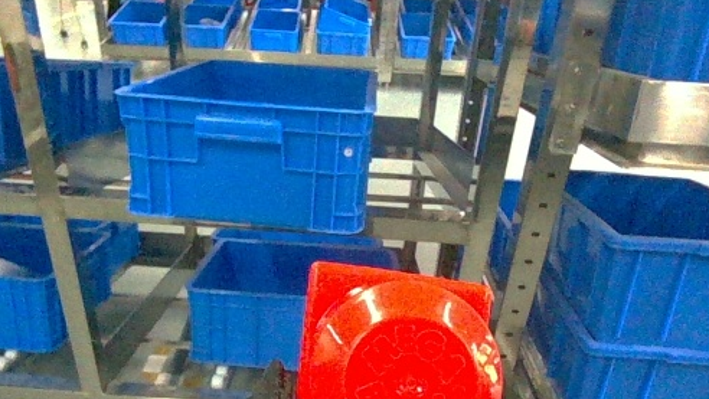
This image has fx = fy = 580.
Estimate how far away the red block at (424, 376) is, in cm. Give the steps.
Actual span: about 3.0 cm
Edge pixels: (299, 362), (504, 385)
Span in pixels = sqrt((504 - 299)^2 + (385 - 362)^2) = 206 px
Distance = focal length * actual span / span in pixels = 580 * 3.0 / 206 = 8.4 cm
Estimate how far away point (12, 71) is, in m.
0.780
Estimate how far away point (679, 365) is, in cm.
87.8
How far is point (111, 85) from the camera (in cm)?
137.7
